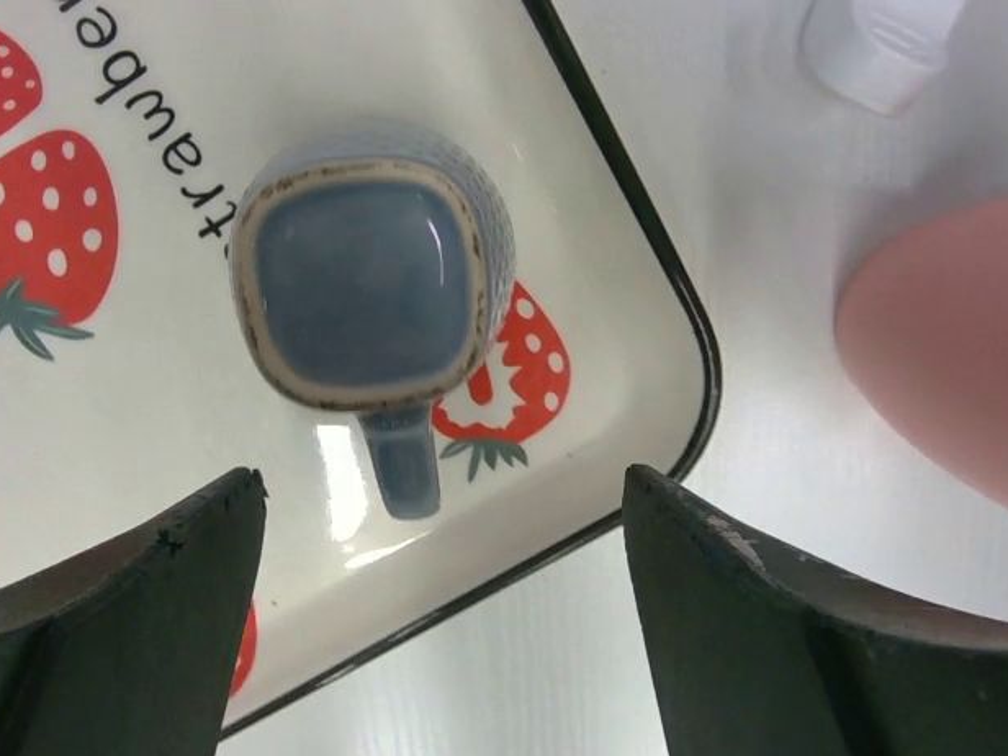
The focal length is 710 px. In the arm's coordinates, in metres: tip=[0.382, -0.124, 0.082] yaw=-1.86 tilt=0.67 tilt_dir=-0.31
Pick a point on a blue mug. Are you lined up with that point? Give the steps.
Blue mug: at (373, 244)
Going straight down, the gripper lands at: (439, 408)
Error right in the image ≈ -0.011 m
Error up in the image ≈ 0.050 m
Image right, in the arm's axes = (cos(yaw), sin(yaw)) = (cos(-1.86), sin(-1.86)) = (-0.285, -0.958)
Image up, in the arm's axes = (-sin(yaw), cos(yaw)) = (0.958, -0.285)
Move = error right · image right + error up · image up = -0.011 · (-0.285, -0.958) + 0.050 · (0.958, -0.285) = (0.051, -0.004) m
Target = tip + move = (0.382, -0.124) + (0.051, -0.004) = (0.433, -0.128) m
Length of the move = √(0.051² + (-0.004)²) = 0.051 m
Lined up (within 0.02 m)? 0.051 ≥ 0.02, so no
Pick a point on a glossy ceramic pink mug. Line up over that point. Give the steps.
Glossy ceramic pink mug: at (985, 306)
Going straight down, the gripper lands at: (439, 408)
Error right in the image ≈ 0.114 m
Error up in the image ≈ 0.036 m
Image right, in the arm's axes = (cos(yaw), sin(yaw)) = (cos(-1.86), sin(-1.86)) = (-0.285, -0.958)
Image up, in the arm's axes = (-sin(yaw), cos(yaw)) = (0.958, -0.285)
Move = error right · image right + error up · image up = 0.114 · (-0.285, -0.958) + 0.036 · (0.958, -0.285) = (0.002, -0.119) m
Target = tip + move = (0.382, -0.124) + (0.002, -0.119) = (0.384, -0.243) m
Length of the move = √(0.002² + (-0.119)²) = 0.119 m
Lined up already (within 0.02 m)? 0.119 ≥ 0.02, so no
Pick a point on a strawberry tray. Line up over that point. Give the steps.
Strawberry tray: at (7, 148)
Going straight down, the gripper lands at: (439, 408)
Error right in the image ≈ -0.118 m
Error up in the image ≈ 0.077 m
Image right, in the arm's axes = (cos(yaw), sin(yaw)) = (cos(-1.86), sin(-1.86)) = (-0.285, -0.958)
Image up, in the arm's axes = (-sin(yaw), cos(yaw)) = (0.958, -0.285)
Move = error right · image right + error up · image up = -0.118 · (-0.285, -0.958) + 0.077 · (0.958, -0.285) = (0.107, 0.091) m
Target = tip + move = (0.382, -0.124) + (0.107, 0.091) = (0.489, -0.033) m
Length of the move = √(0.107² + 0.091²) = 0.140 m
Lined up already (within 0.02 m)? 0.140 ≥ 0.02, so no
